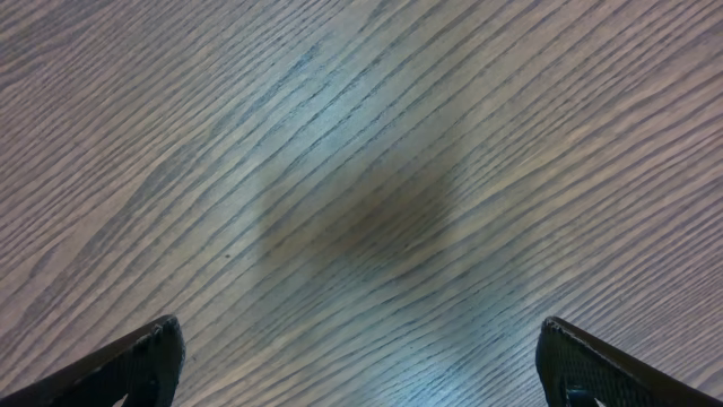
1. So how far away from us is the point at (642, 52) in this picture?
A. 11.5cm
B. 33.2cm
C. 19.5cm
C
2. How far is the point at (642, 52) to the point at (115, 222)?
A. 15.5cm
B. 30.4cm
B
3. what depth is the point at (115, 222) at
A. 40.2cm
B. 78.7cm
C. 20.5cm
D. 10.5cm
C
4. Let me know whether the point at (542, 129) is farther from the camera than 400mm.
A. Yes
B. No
B
